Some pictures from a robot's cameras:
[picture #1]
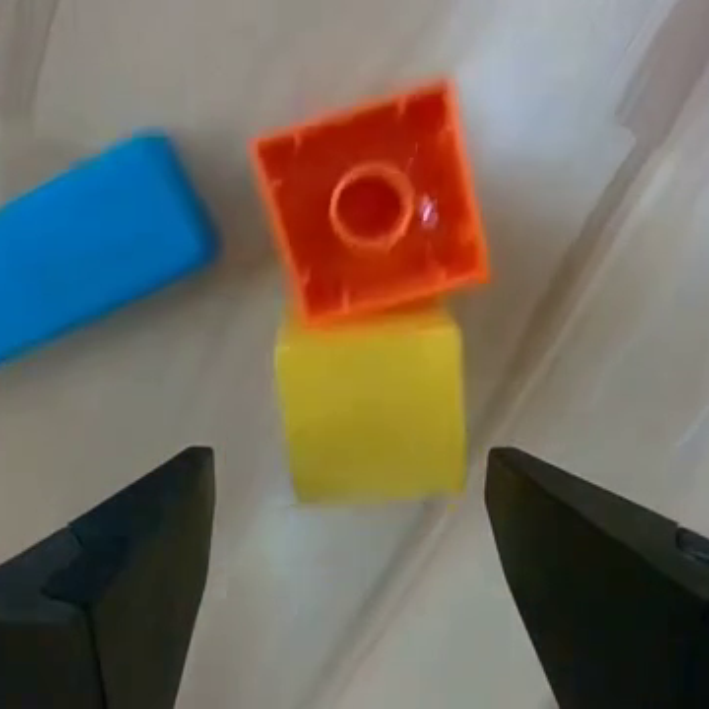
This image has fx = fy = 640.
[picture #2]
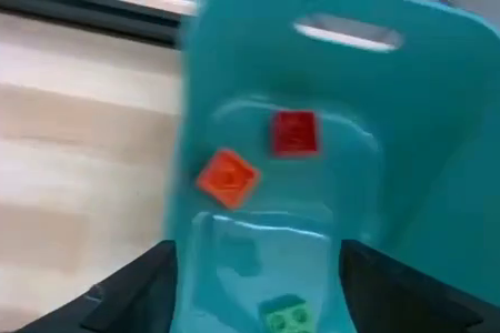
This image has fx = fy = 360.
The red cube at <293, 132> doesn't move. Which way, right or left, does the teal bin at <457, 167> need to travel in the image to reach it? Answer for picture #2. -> left
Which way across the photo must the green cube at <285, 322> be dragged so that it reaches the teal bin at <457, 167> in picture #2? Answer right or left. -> right
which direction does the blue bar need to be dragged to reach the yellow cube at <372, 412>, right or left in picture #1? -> right
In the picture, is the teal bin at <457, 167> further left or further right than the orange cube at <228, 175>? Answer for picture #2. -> right
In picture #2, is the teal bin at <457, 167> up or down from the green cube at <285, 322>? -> up
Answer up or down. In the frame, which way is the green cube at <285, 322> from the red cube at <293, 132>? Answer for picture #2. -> down
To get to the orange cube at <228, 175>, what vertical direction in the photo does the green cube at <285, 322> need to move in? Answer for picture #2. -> up
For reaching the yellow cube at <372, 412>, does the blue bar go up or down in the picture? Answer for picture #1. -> down
